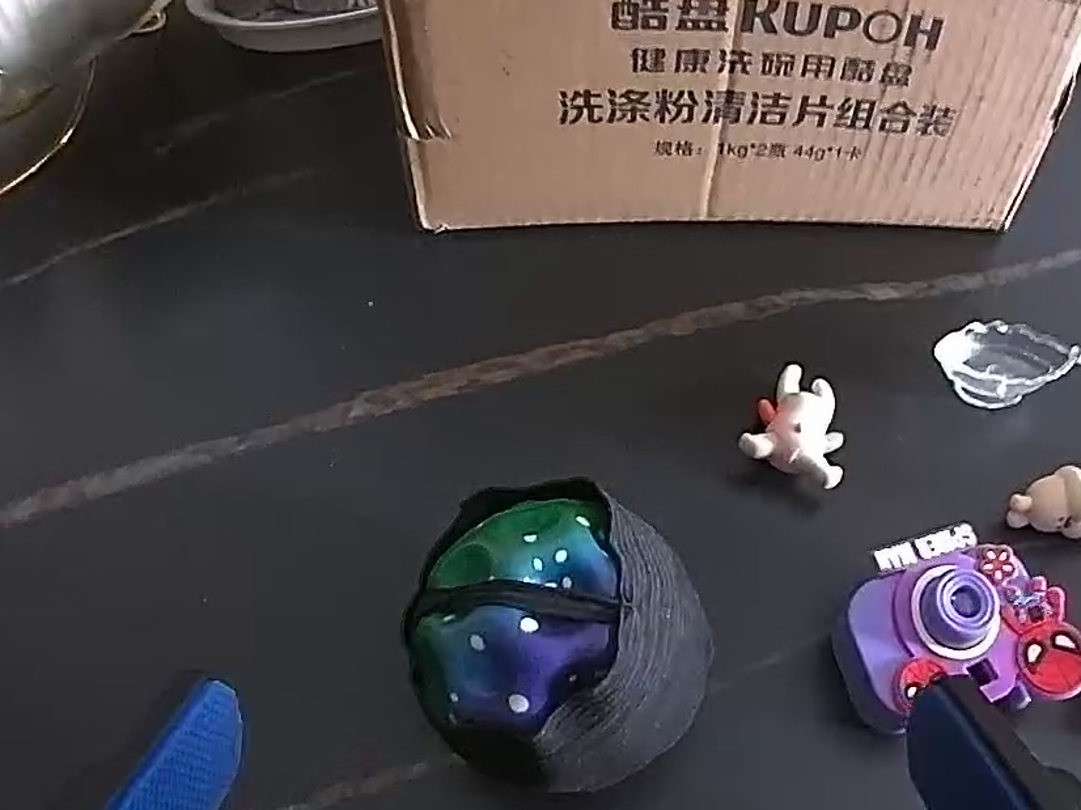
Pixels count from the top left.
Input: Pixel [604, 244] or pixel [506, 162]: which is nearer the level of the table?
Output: The one that's lower is pixel [604, 244].
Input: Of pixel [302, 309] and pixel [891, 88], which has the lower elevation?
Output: Of pixel [302, 309] and pixel [891, 88], pixel [302, 309] is lower.
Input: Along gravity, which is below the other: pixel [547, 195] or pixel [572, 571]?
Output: Of pixel [547, 195] and pixel [572, 571], pixel [547, 195] is lower.
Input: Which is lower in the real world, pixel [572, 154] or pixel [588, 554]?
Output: Of pixel [572, 154] and pixel [588, 554], pixel [572, 154] is lower.
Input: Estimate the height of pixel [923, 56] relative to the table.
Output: Relative to the table, the height of pixel [923, 56] is 8.1 centimeters.
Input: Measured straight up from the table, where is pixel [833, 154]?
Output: Measured up from the table, pixel [833, 154] is at 3.7 centimeters.
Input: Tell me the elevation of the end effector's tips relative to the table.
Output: The tool tip's height over the table is 6.8 centimeters.
